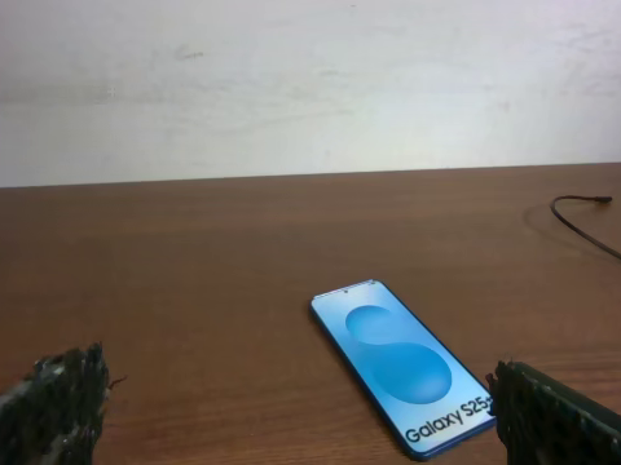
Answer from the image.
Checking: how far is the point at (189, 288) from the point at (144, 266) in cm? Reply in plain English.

Around 6.3 centimeters, point to point.

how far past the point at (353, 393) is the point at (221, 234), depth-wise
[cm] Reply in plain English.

18.5 centimeters behind.

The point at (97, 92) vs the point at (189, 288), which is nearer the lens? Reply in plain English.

The point at (189, 288) is closest.

